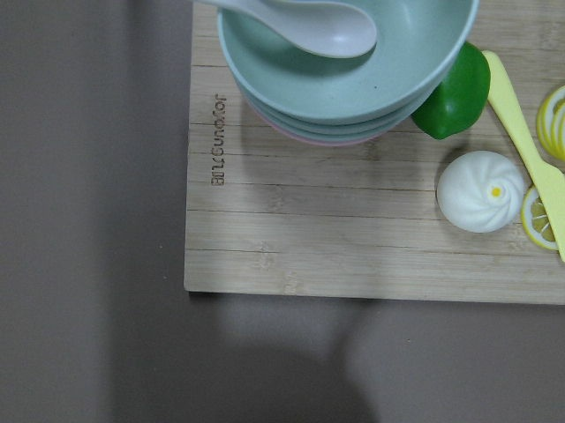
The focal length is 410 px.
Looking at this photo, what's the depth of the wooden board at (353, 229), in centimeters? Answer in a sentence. The distance from the camera to the wooden board at (353, 229) is 32.1 cm.
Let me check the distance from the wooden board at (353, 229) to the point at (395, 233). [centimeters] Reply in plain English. Straight-line distance, the wooden board at (353, 229) to the point at (395, 233): 3.3 cm.
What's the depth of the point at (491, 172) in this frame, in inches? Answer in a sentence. The camera sees the point at (491, 172) at a depth of 11.3 in.
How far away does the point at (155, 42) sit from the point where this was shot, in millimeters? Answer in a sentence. Measured from the camera, the point at (155, 42) is 329 mm away.
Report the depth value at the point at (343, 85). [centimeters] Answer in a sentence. The distance from the camera to the point at (343, 85) is 26.1 cm.
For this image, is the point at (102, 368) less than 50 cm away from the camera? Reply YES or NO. YES
